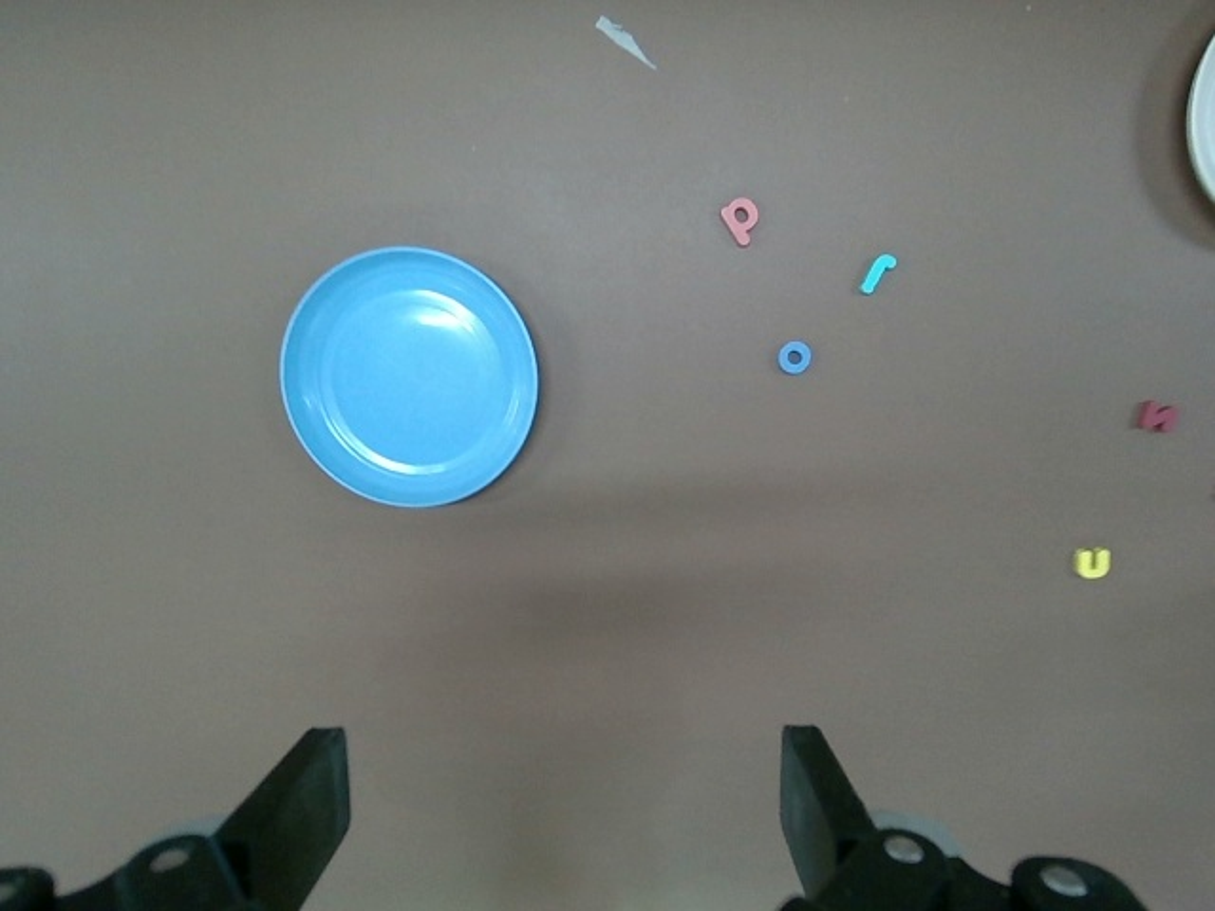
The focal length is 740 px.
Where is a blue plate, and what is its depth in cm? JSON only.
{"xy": [407, 369], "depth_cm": 57.7}
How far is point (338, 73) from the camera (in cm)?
54.2
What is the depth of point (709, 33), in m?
0.534
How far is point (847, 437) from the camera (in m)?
0.588
